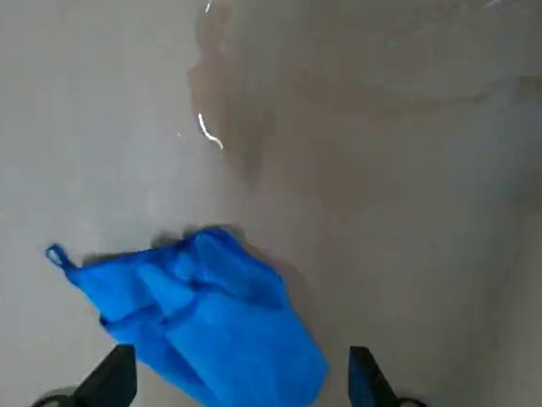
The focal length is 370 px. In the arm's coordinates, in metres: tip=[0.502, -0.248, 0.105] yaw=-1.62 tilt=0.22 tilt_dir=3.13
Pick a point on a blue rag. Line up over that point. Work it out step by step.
Blue rag: pixel (204, 312)
Spot straight below the gripper: (253, 255)
Gap right in the image ~ -0.033 m
Gap up in the image ~ -0.035 m
Image right, in the arm's axes = (cos(yaw), sin(yaw)) = (cos(-1.62), sin(-1.62)) = (-0.049, -0.999)
Image up, in the arm's axes = (-sin(yaw), cos(yaw)) = (0.999, -0.049)
Move = gap right * image right + gap up * image up = -0.033 * (-0.049, -0.999) + (-0.035) * (0.999, -0.049) = (-0.033, 0.035) m
Target = tip + move = (0.502, -0.248) + (-0.033, 0.035) = (0.469, -0.213) m
Length of the move = sqrt((-0.033)**2 + 0.035**2) = 0.048 m
Lined up before moving (within 0.02 m)? 0.048 >= 0.02, so no
